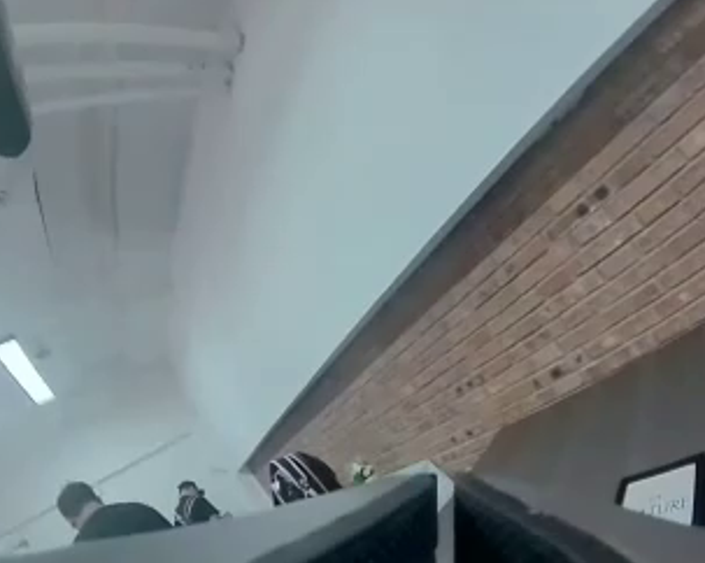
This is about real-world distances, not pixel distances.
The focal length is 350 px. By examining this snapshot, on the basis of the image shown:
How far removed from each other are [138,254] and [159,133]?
115.0 cm

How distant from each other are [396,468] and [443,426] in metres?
0.552

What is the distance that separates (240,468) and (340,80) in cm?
396.7

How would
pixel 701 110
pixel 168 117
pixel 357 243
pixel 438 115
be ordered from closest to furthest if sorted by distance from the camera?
pixel 701 110
pixel 438 115
pixel 357 243
pixel 168 117

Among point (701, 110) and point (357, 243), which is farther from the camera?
point (357, 243)

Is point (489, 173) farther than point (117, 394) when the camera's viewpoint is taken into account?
No

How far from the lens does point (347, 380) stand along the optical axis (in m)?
1.862

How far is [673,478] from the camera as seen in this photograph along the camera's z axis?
333mm

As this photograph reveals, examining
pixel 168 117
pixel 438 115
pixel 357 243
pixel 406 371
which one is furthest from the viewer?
pixel 168 117

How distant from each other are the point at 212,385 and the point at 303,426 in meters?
1.292

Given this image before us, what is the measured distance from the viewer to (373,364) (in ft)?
5.451

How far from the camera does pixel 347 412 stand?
6.451 ft

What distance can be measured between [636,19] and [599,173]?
15.42 inches

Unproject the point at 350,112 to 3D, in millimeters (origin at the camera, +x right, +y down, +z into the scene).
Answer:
(-24, -578, 1169)

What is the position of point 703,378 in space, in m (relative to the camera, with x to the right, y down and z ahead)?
(0.683, 0.189, 0.458)

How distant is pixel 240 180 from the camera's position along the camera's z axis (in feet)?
5.996

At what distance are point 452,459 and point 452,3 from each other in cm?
172.5

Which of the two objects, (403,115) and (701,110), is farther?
(403,115)

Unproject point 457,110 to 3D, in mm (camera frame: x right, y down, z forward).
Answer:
(267, -473, 882)

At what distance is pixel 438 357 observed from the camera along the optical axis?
1.343 m

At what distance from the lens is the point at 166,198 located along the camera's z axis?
2.570 m

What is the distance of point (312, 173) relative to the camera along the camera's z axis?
1389mm

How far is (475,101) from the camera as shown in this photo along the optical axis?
83.5cm
